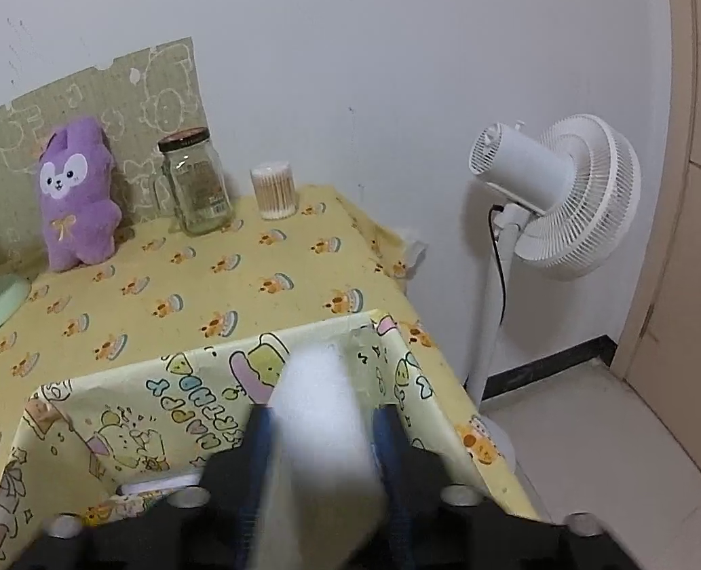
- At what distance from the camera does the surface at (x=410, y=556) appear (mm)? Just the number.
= 64
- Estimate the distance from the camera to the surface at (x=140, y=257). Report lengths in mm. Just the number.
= 519
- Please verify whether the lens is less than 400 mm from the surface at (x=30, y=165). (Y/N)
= N
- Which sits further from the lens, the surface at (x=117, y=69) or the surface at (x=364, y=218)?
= surface at (x=364, y=218)
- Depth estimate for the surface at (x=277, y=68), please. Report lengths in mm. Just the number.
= 577
